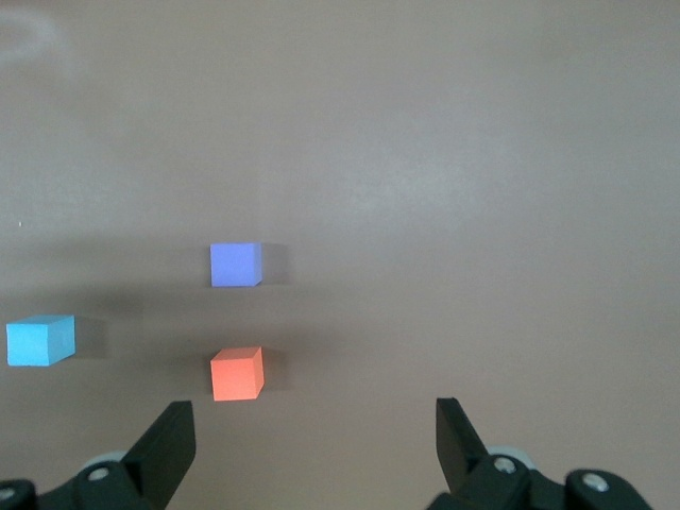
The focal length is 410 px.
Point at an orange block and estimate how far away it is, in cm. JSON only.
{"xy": [236, 373], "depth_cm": 58.9}
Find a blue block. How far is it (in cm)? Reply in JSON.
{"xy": [41, 339], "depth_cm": 58.4}
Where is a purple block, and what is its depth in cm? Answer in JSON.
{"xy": [236, 265], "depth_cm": 57.4}
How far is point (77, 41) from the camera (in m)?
0.61
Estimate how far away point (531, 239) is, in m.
0.63
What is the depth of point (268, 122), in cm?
62.1
